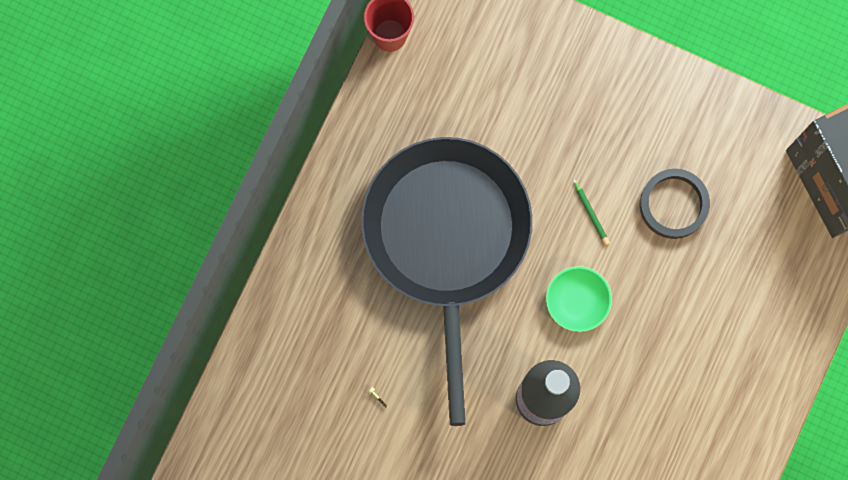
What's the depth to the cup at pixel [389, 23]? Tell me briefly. Approximately 9.8 ft.
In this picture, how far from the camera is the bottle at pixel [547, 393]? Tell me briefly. The camera is 8.7 ft from the bottle at pixel [547, 393].
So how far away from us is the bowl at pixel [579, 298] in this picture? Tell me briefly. Its depth is about 9.6 ft.
